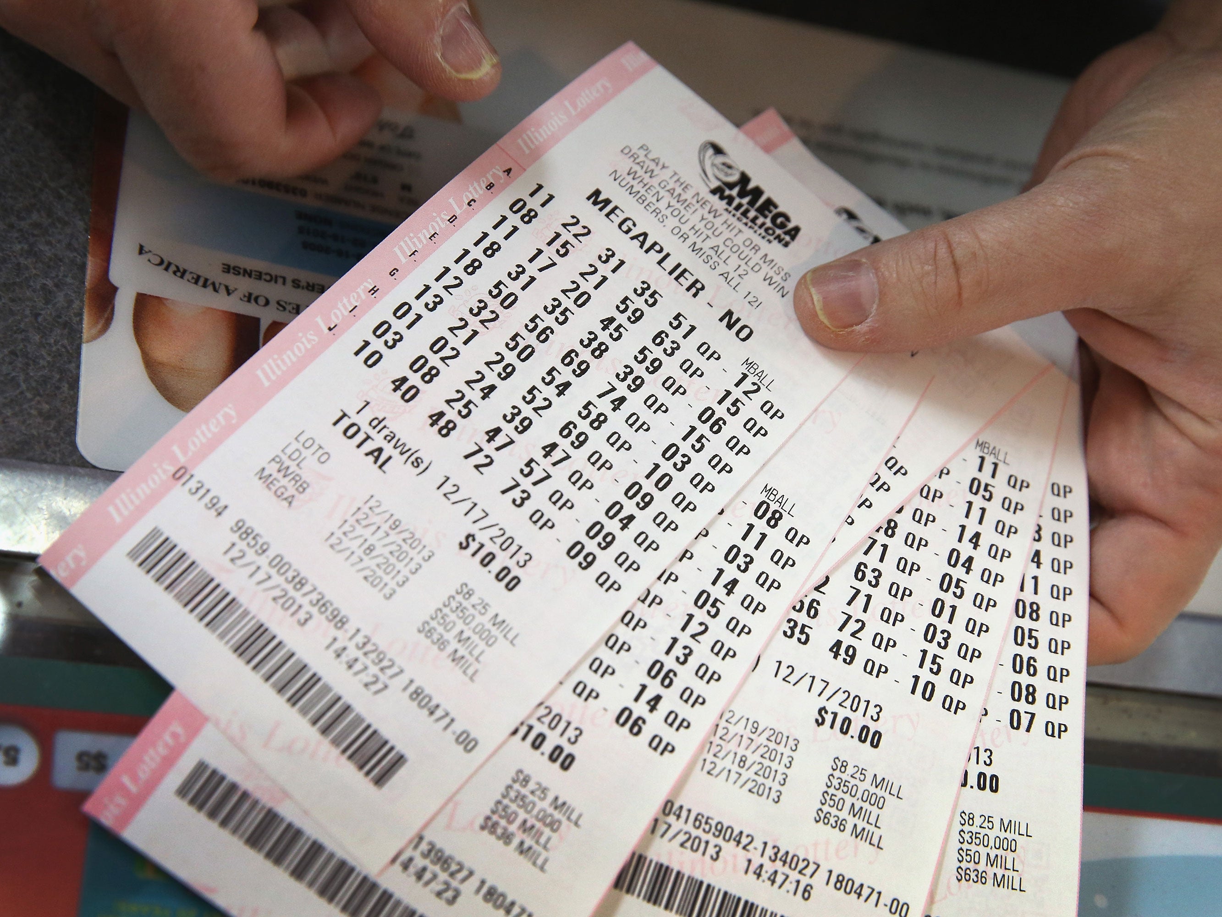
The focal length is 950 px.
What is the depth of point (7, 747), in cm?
17.8
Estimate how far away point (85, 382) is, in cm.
20.2
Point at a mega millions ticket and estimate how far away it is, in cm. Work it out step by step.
Position in the image: (470, 449)
Endpoints: (208, 712), (764, 156)
Size in the image = sqrt((764 - 208)^2 + (712 - 156)^2) = 786 px
Real size: about 14.6 cm
Distance = focal length * real size / size in the image = 950 * 14.6 / 786 = 17.6 cm
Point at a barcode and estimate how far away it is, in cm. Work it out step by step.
Position in the image: (266, 655)
Endpoints: (140, 541), (396, 773)
Size in the image = sqrt((396 - 140)^2 + (773 - 541)^2) = 345 px
Real size: about 6.1 cm
Distance = focal length * real size / size in the image = 950 * 6.1 / 345 = 16.8 cm
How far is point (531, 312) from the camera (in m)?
0.19
